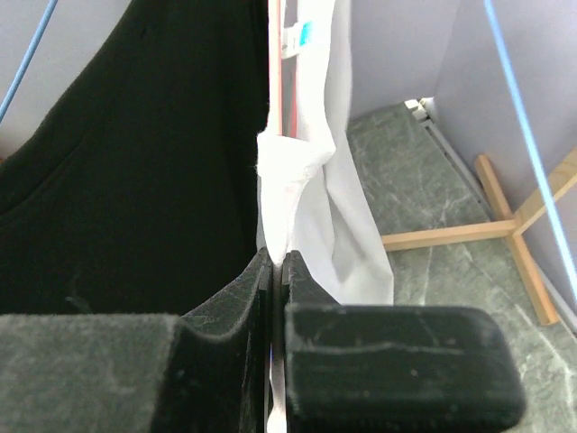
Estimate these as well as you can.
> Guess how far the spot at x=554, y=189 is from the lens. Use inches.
Its depth is about 16.1 inches.
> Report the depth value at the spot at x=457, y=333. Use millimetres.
33 millimetres, roughly.
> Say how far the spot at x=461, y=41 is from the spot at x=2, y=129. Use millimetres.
Estimated: 636 millimetres.
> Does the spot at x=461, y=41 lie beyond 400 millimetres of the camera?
yes
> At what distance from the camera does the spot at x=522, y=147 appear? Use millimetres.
About 488 millimetres.
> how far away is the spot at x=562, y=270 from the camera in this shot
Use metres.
Estimated at 0.475 metres.
